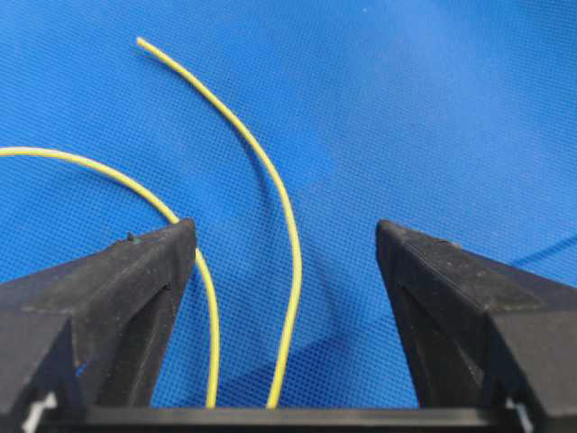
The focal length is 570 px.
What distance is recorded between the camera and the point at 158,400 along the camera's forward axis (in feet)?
0.517

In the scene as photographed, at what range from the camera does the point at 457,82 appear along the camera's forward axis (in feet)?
0.685

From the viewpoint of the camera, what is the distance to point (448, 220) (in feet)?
0.614

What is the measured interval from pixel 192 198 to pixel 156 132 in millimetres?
27

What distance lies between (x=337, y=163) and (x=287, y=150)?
18 mm

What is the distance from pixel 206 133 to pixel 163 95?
2.1 centimetres

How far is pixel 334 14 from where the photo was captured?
0.216 meters

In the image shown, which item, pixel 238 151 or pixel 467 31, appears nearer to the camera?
pixel 238 151

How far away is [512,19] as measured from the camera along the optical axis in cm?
22.2

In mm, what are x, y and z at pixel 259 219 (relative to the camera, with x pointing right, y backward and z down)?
(-6, -182, 2)

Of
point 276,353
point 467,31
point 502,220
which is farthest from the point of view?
point 467,31

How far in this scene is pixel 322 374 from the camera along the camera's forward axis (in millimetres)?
166

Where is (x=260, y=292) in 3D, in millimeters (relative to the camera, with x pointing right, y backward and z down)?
(-5, -174, 24)

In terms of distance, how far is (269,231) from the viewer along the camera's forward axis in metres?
0.181

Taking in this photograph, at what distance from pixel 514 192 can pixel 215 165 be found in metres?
0.101

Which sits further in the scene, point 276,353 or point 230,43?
point 230,43

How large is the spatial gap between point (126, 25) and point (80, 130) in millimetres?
45

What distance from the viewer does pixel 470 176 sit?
19.4 centimetres

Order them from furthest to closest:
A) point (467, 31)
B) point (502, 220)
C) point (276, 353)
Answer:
point (467, 31) > point (502, 220) > point (276, 353)

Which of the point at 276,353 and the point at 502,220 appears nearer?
the point at 276,353

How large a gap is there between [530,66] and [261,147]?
11.0 centimetres

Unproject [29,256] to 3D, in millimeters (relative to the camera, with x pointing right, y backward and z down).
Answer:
(-73, -168, 13)

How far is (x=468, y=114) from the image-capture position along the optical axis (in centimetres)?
20.4
